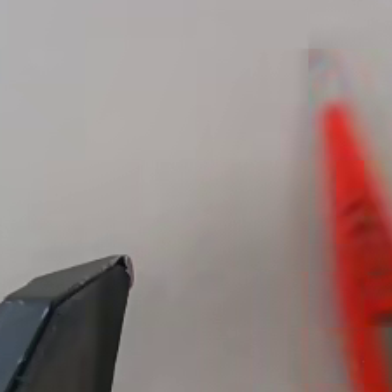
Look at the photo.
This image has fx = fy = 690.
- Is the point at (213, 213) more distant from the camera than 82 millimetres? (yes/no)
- Yes
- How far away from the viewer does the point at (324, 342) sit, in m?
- About 0.122 metres
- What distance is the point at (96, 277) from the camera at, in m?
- About 0.092 metres
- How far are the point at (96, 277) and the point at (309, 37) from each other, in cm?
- About 8.7 centimetres
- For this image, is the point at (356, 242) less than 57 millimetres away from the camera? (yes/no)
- No
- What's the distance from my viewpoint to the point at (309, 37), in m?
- About 0.155 metres
